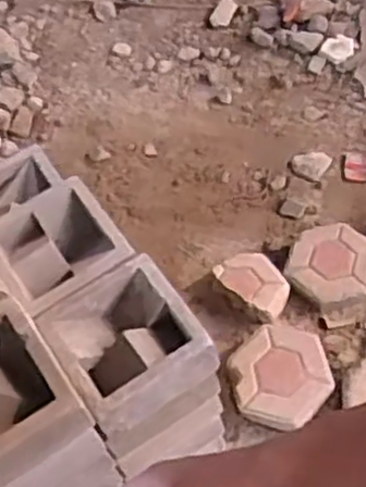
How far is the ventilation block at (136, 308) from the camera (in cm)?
117.9
